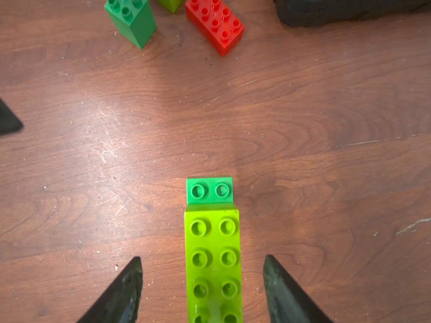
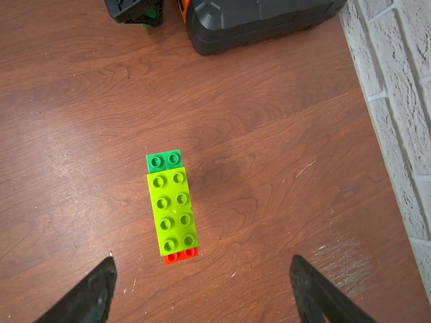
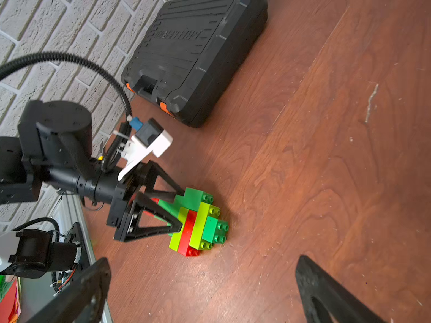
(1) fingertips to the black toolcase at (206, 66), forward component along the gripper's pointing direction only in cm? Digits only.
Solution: 31.1
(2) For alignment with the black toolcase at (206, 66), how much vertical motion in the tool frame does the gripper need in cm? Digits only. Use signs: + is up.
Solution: +8.3
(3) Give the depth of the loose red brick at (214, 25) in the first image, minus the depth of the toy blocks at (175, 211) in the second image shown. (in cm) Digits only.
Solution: 5.3
